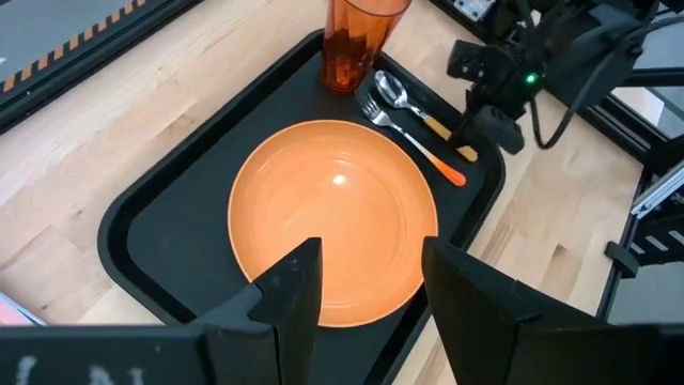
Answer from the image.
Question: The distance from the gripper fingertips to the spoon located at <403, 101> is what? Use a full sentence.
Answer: The distance separating the spoon located at <403, 101> from the fingertips is 17.3 inches.

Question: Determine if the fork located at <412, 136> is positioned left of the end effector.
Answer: No.

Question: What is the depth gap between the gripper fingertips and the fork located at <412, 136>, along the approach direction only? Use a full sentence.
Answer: The forward distance from the fingertips along the gripper's axis to the fork located at <412, 136> is 16.0 inches.

